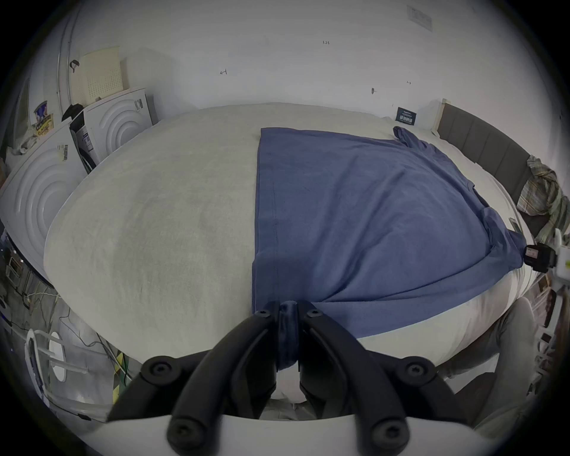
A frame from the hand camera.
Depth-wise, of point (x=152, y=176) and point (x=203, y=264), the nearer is point (x=203, y=264).
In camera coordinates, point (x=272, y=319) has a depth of 8 cm.
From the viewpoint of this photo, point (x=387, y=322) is 12 cm away.
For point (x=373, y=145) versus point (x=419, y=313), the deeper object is point (x=373, y=145).
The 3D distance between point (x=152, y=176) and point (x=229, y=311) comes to 32 cm.
